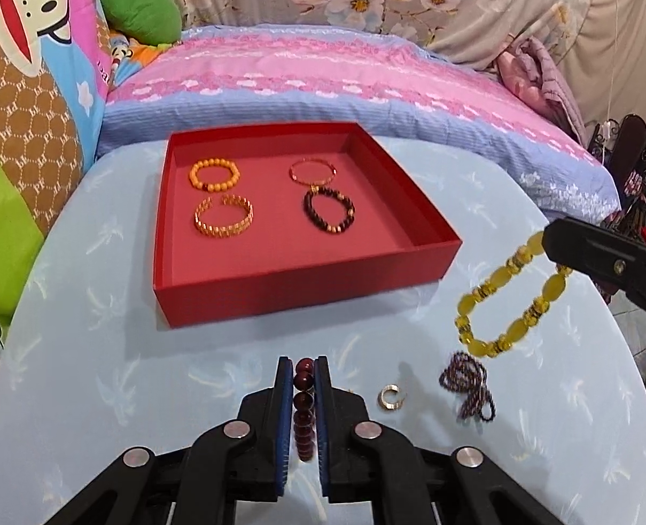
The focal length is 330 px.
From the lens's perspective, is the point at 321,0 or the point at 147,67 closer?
the point at 147,67

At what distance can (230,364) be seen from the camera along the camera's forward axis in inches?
8.51

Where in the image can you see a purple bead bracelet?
(466, 391)

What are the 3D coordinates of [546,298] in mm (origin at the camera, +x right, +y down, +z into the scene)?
(103, 15, 125)

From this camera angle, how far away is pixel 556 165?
59.4cm

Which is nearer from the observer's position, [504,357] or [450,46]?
[504,357]

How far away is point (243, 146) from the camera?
384mm

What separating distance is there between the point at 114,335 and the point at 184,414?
8.8 cm

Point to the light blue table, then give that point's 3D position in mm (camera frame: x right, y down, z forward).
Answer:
[99,339], at (-173, 58, 207)

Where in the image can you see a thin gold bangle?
[313,171]

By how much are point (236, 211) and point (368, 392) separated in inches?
8.51

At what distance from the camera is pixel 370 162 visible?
0.389 m

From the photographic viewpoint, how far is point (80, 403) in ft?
0.560

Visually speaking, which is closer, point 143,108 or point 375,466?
point 375,466

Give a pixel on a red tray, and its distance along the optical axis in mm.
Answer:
[302, 275], 224 mm

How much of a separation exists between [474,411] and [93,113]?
2.005 feet

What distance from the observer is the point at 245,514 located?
0.149m

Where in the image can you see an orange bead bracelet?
(215, 174)

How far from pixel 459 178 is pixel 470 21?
1.054 meters

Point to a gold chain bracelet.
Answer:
[223,216]

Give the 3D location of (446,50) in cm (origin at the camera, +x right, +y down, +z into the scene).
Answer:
(51.5, -86.7, 107.3)

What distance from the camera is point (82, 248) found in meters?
0.265

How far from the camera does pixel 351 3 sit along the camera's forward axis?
943mm
